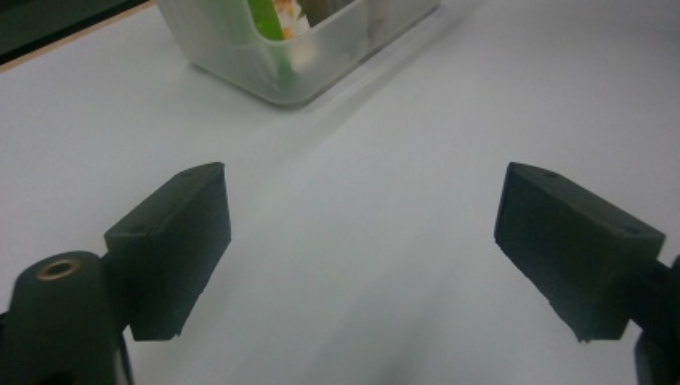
[request] How far back from the lens is the spot at pixel (472, 50)? [centimeters]
[reply] About 27.9 cm.
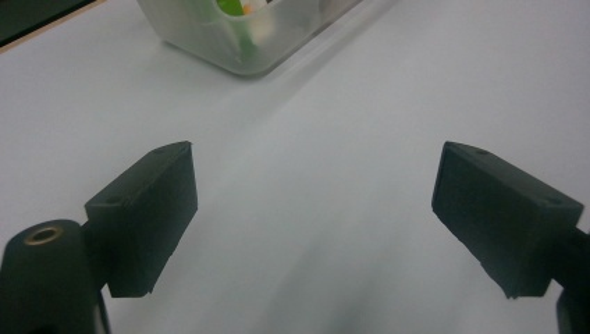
[request] How far back from the lens is the spot at pixel (393, 112)? [centimeters]
[reply] About 19.9 cm.
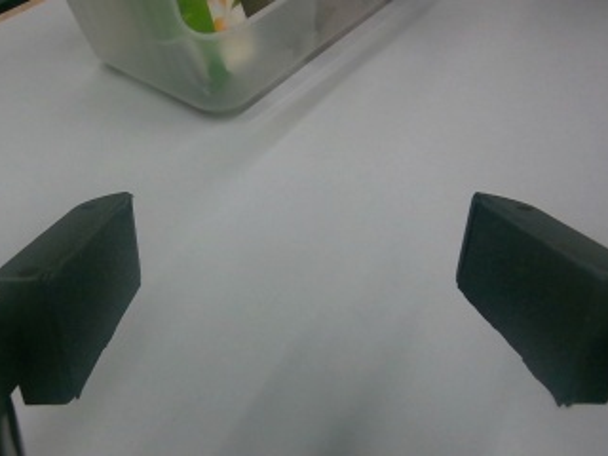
[request] How far back from the lens is the spot at pixel (12, 274)? [centimeters]
[reply] About 6.4 cm.
